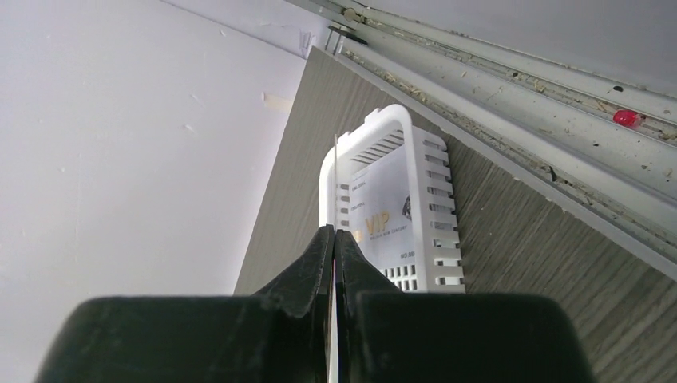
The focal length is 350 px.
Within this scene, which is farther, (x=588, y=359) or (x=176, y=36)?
(x=176, y=36)

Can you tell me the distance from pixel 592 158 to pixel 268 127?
39.4 cm

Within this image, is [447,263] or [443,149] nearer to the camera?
[447,263]

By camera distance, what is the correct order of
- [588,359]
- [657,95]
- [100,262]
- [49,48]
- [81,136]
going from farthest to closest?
1. [100,262]
2. [81,136]
3. [49,48]
4. [657,95]
5. [588,359]

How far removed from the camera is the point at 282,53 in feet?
1.452

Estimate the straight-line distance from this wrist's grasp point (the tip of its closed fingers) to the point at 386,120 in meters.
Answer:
0.090

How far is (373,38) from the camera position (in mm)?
395

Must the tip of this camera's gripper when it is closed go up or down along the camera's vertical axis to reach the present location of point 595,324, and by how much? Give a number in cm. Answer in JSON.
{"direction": "down", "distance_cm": 3.6}

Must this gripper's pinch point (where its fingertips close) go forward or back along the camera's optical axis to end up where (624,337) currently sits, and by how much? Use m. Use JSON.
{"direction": "back", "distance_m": 0.021}

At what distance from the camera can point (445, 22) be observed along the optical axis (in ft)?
0.996

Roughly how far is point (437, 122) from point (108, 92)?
1.248 ft

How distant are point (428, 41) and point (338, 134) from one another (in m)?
0.120

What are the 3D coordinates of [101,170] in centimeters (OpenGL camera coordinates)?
(-30.9, 2.9, -44.2)

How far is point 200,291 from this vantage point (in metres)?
0.611

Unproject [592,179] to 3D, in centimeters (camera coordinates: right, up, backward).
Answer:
(12.0, 0.7, -16.2)

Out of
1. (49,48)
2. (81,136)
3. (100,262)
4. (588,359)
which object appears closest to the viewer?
(588,359)

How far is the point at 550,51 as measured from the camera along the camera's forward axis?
0.217 m

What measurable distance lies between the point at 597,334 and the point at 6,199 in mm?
589

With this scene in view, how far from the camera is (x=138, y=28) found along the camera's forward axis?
0.375 metres

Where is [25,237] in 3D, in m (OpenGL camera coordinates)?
(-0.418, -0.059, -0.453)

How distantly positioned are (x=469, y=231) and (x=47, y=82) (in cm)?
45.3

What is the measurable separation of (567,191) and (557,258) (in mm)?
44

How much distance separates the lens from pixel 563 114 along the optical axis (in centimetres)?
20.5

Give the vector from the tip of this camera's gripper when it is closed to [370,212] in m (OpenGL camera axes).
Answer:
(0.024, 0.003, -0.094)

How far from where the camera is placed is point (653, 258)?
12.6 cm

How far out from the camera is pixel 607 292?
0.442ft

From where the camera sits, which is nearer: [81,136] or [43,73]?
[43,73]
